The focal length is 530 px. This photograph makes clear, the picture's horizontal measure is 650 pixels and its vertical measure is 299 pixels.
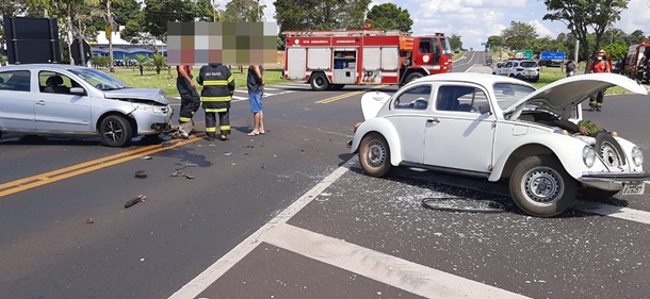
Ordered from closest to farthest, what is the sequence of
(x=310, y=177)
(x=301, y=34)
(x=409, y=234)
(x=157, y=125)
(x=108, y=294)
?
(x=108, y=294), (x=409, y=234), (x=310, y=177), (x=157, y=125), (x=301, y=34)

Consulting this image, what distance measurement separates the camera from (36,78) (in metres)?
9.90

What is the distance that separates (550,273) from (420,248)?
1116mm

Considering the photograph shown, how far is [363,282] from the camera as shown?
13.7 ft

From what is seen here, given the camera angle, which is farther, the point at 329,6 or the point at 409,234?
the point at 329,6

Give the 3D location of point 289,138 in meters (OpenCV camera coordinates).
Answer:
(-0.76, -0.23, 11.33)

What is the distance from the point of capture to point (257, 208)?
6.18 metres

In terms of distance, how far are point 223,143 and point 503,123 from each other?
19.7 feet

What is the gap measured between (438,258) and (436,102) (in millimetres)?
2821

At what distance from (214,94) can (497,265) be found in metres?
7.21

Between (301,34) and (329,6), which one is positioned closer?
(301,34)

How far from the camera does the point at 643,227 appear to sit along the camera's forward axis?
5.57 meters

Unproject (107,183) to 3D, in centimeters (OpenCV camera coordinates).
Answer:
(-295, 46, 718)

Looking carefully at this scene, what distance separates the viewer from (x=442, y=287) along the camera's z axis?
4.09 meters

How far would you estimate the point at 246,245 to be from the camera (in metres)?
4.94

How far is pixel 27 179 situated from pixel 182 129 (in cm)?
376

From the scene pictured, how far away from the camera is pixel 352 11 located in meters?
56.8

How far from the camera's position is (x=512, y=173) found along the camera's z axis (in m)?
6.11

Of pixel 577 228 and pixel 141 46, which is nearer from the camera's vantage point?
pixel 577 228

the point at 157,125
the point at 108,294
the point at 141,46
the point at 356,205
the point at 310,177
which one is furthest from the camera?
the point at 141,46

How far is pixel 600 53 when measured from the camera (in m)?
15.9

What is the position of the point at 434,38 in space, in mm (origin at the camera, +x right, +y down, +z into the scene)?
(5311, -5390, 26023)

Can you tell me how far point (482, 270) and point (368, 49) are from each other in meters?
23.1
